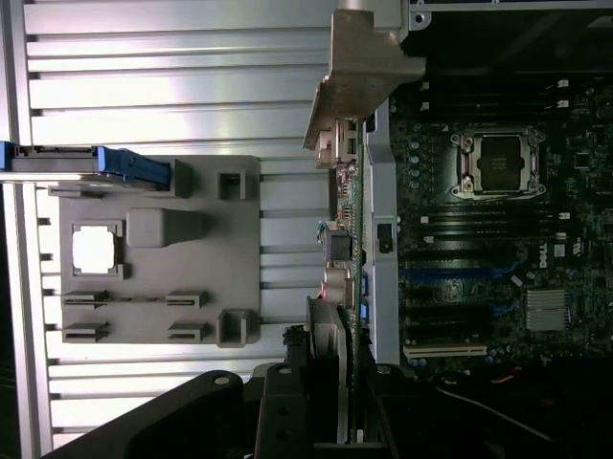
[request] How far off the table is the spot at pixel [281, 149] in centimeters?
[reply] Its height is 0.0cm.
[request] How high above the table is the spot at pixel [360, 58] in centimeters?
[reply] Its height is 31.9cm.
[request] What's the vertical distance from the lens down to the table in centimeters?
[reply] It's 41.5cm up.
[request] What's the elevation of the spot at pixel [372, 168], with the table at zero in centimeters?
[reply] It's 16.4cm up.
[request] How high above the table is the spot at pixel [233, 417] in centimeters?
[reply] Its height is 32.0cm.
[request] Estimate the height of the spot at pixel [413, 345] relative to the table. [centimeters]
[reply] Its height is 1.8cm.
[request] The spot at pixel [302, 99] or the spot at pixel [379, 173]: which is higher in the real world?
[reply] The spot at pixel [379, 173] is higher.
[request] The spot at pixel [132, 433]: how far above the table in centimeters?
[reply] Its height is 34.0cm.
